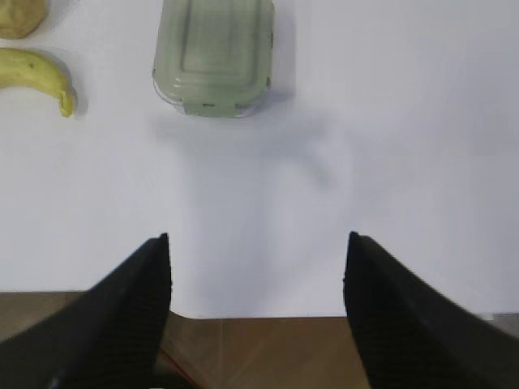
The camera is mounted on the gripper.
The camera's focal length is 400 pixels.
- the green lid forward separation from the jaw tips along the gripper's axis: 10.5 inches
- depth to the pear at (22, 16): 15.6 inches
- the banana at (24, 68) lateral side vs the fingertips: Left
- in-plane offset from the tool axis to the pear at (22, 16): 8.9 inches left / 2.2 inches up
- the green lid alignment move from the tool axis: 1.3 inches left / 1.0 inches up
